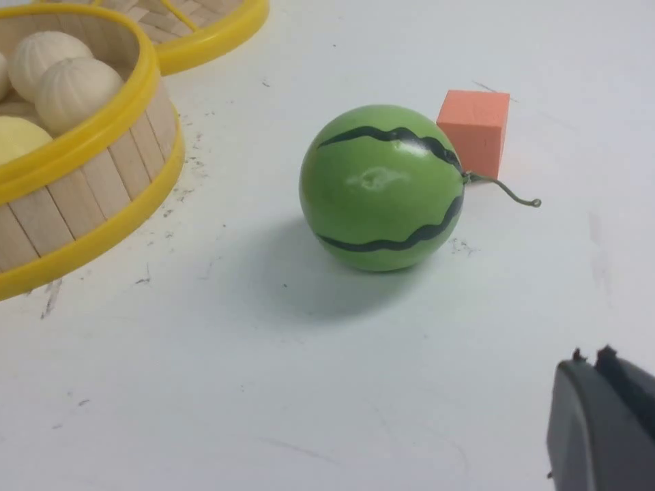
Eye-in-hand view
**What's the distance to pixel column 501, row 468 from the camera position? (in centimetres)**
about 22.0 cm

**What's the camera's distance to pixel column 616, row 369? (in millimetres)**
about 101 mm

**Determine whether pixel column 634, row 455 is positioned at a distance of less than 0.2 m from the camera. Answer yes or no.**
yes

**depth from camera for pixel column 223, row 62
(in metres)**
about 0.474 m

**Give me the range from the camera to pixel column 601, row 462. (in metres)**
about 0.081 m

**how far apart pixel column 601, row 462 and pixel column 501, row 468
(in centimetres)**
about 15.0 cm

